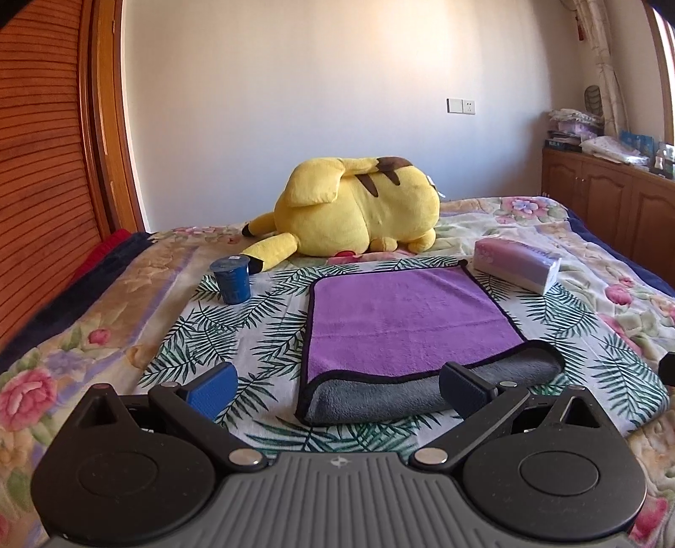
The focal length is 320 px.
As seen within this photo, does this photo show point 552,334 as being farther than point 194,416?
Yes

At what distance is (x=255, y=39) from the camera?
4.018ft

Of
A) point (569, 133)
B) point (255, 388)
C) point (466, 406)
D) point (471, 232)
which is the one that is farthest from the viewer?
point (569, 133)

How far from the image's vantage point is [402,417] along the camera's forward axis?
0.936 ft

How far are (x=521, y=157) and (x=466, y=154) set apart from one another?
0.388 m

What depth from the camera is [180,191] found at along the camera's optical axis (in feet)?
5.262

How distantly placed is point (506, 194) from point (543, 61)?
98.6cm

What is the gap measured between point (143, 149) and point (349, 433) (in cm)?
193.5

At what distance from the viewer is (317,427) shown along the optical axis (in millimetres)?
282

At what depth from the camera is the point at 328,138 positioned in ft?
5.011

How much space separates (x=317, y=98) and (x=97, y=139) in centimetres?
115.6

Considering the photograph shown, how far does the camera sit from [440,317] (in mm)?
426

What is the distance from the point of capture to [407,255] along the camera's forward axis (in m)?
0.704

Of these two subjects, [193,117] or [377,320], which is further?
[193,117]

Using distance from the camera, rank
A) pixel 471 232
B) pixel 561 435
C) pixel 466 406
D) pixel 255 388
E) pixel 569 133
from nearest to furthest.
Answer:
pixel 561 435 → pixel 466 406 → pixel 255 388 → pixel 471 232 → pixel 569 133

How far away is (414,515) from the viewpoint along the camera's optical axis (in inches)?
1.72

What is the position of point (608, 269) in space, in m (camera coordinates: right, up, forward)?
(0.662, 0.056, 0.565)

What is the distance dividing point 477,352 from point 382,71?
159.7 centimetres

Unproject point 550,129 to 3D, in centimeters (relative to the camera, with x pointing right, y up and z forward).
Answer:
(130.6, 102.1, 144.3)

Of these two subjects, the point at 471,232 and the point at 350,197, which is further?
the point at 471,232

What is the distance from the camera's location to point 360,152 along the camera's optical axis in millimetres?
1570

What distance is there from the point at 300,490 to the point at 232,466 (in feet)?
0.053

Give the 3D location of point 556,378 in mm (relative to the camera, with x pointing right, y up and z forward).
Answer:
(253, -102, 296)
